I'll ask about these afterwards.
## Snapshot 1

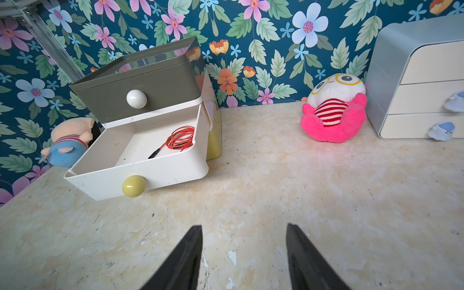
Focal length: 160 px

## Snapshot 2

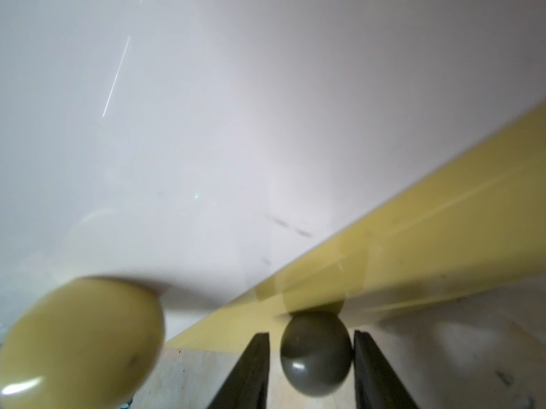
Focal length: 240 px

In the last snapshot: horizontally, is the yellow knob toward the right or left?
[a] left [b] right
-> a
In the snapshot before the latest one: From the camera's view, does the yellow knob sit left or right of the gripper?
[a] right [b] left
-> b
